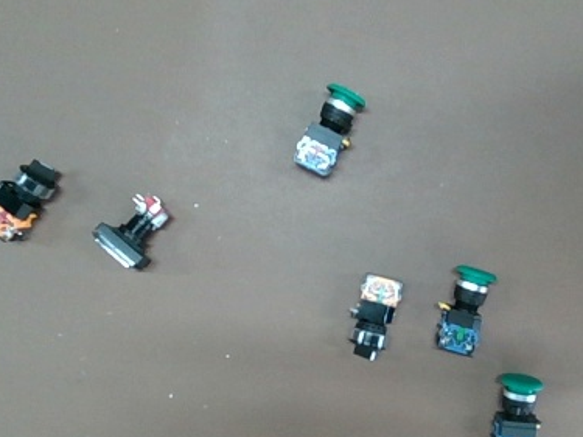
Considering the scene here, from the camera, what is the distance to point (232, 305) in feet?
1.887

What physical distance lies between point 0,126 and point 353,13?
352 millimetres

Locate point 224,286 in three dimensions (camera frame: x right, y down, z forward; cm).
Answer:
(-6.3, 6.6, 57.7)

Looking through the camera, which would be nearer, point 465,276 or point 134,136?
point 465,276

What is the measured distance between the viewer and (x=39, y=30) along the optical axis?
60.2 centimetres

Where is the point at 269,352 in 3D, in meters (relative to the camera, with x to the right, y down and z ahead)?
(-0.021, 0.128, 0.571)

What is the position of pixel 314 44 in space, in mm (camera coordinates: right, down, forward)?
(23, -162, 580)

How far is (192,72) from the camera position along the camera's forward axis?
0.588m

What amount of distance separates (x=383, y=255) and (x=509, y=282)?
0.122 m

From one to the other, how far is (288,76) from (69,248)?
265 mm

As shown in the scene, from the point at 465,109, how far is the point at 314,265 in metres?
0.203

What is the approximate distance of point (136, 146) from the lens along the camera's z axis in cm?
58.9

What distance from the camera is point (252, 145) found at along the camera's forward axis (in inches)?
22.84

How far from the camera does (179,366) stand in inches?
22.72

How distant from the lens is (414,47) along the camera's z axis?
0.572 m

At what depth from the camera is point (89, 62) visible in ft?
1.957

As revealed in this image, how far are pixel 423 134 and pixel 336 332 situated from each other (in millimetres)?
204

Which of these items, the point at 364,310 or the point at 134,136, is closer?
the point at 364,310

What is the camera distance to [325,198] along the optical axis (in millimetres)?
572

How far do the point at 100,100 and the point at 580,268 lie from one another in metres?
0.482
